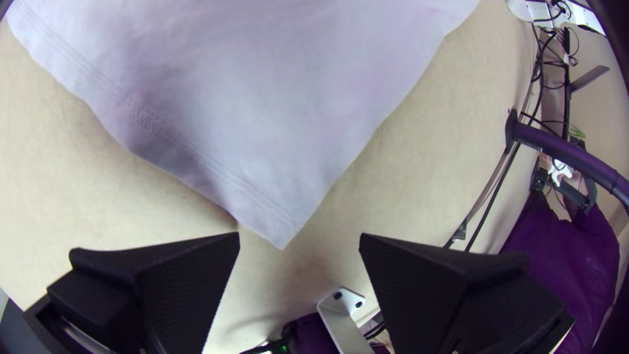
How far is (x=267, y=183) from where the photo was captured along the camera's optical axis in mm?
115

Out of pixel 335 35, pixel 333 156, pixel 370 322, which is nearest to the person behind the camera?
pixel 335 35

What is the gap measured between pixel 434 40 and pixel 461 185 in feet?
0.470

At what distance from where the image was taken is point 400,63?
114 mm

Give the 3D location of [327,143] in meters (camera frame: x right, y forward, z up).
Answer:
(0.014, 0.118, 0.019)

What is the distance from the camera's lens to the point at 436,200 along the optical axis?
17.7 cm

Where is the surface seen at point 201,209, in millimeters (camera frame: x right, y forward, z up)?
(-51, 109, -15)

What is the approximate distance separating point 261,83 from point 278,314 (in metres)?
0.170

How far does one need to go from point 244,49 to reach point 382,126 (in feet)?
0.289

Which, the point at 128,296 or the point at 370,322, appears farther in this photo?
the point at 370,322

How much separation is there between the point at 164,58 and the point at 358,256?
0.586 ft

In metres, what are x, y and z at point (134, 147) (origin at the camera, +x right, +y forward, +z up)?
(-0.078, 0.085, 0.015)

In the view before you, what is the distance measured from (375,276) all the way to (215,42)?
126mm

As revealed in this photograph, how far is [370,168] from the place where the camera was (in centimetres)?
13.5

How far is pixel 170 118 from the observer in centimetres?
8.7

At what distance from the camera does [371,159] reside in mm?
133

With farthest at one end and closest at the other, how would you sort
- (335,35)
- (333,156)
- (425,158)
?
(425,158) → (333,156) → (335,35)

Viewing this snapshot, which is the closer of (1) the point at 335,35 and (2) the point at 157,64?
(2) the point at 157,64

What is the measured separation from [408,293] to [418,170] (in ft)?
0.364

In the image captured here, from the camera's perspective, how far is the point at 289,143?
0.112m

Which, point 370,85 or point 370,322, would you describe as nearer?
point 370,85

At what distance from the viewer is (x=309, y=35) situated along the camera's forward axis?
93mm

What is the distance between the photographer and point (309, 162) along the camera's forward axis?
119mm
